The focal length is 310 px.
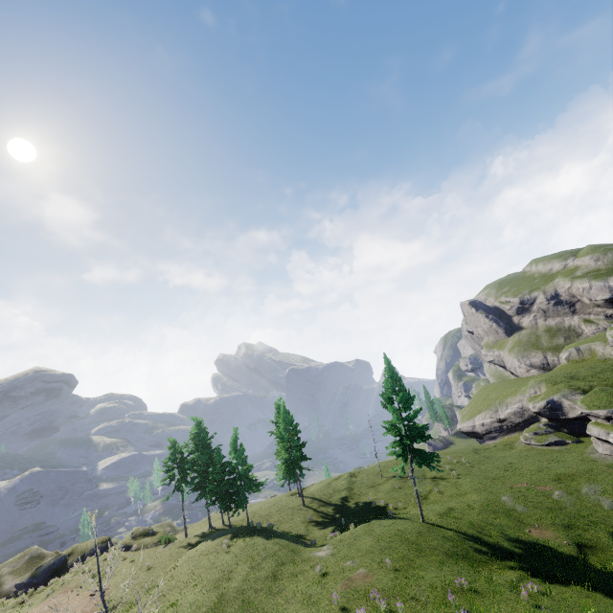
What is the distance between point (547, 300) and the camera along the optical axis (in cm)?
6347

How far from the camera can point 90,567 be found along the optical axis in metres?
35.9

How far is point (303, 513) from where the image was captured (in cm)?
3806

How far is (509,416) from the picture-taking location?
49.8 m

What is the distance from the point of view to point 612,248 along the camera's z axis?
59062mm

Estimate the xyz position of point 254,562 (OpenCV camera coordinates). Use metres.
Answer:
(-4.28, 21.02, 25.14)

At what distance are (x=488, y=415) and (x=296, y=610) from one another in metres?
46.3

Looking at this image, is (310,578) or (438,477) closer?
(310,578)

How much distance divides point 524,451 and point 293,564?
3428cm

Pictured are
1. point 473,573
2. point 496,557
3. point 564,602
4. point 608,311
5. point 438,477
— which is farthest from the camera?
point 608,311

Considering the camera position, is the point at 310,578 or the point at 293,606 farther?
the point at 310,578

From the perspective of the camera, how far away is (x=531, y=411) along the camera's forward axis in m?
47.5

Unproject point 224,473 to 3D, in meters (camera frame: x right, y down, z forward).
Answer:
(-9.64, 19.67, 36.06)

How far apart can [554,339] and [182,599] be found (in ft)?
231

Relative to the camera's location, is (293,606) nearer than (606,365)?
Yes

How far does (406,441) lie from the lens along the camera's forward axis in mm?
27750

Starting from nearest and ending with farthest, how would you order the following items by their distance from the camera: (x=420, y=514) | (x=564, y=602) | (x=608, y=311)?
(x=564, y=602) → (x=420, y=514) → (x=608, y=311)

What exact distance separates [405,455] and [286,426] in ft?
57.2

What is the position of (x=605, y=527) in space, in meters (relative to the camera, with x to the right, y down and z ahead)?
(24.44, 18.03, 25.03)

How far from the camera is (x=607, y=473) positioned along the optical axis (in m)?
31.1

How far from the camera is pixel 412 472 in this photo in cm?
2889

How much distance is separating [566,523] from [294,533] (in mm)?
25281

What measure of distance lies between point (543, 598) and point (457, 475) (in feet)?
70.2
